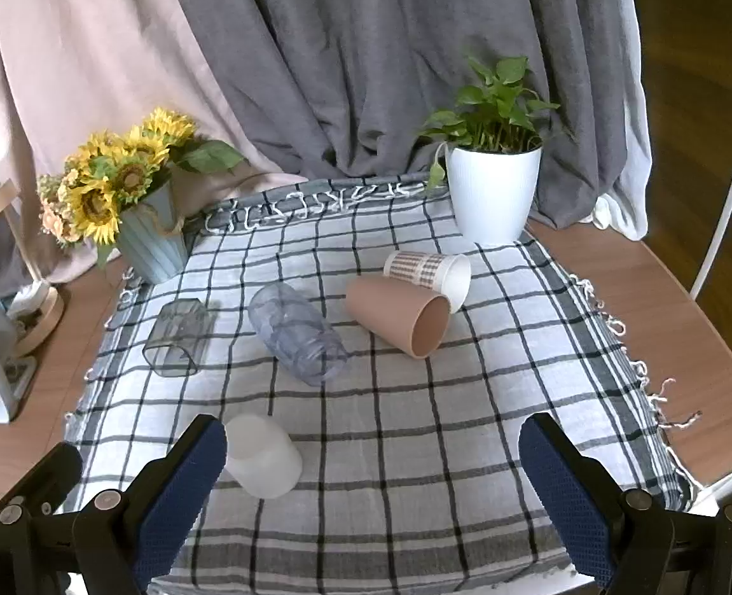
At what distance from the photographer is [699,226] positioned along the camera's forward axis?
39.0cm

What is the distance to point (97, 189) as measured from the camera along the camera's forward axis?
1.359 feet

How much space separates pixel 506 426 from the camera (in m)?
0.346

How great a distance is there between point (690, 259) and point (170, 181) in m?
0.795

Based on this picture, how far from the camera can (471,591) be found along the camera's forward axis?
0.881 ft

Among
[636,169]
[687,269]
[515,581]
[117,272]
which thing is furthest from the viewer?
[117,272]

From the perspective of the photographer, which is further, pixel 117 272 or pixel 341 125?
pixel 117 272

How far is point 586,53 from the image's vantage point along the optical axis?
0.410 m

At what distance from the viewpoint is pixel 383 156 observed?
637 mm

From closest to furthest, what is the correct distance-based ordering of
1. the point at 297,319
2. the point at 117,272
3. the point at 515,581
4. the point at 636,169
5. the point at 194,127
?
1. the point at 515,581
2. the point at 297,319
3. the point at 636,169
4. the point at 194,127
5. the point at 117,272

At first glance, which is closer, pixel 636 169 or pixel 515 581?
pixel 515 581

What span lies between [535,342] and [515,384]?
0.065 metres

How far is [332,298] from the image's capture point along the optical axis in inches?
20.43

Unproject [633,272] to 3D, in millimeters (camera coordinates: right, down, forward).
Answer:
(398, -41, 488)

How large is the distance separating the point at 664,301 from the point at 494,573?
42.9 centimetres

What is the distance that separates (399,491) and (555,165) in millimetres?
532

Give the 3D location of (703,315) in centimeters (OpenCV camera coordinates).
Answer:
(47.6, 2.1, 40.3)

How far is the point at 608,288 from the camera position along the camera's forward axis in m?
0.470

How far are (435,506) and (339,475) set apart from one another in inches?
3.64

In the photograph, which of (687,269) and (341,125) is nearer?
(687,269)

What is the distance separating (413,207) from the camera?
0.667m

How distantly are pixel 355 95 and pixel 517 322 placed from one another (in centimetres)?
44.6

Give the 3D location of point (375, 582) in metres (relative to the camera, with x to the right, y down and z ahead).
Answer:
(0.007, 0.229, 0.255)
